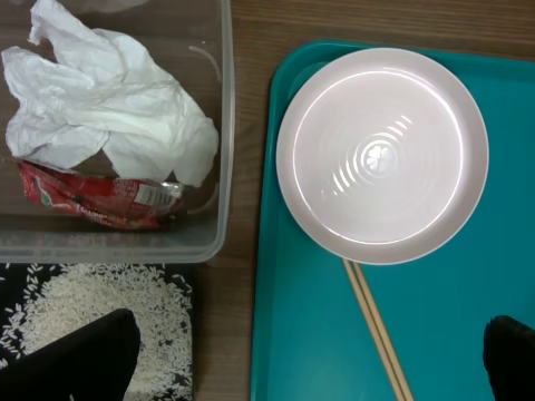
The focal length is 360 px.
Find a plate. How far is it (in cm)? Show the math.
Location: (382, 139)
Edge pixels: (382, 48), (382, 263)
Size in the image = 263 - 48 = 215 px
True size ≈ 18.6 cm
Depth = focal length * true size / size in the image = 360 * 18.6 / 215 = 31.1 cm
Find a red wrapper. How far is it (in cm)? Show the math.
Location: (125, 204)
Edge pixels: (24, 186), (175, 210)
Size in the image = sqrt((175 - 24)^2 + (210 - 186)^2) = 153 px
True size ≈ 12.3 cm
Depth = focal length * true size / size in the image = 360 * 12.3 / 153 = 28.9 cm
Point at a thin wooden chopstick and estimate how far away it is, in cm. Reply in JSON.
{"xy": [377, 329], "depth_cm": 34.9}
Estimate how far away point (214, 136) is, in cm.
30.8
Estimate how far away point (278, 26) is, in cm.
31.8
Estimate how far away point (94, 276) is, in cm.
32.1
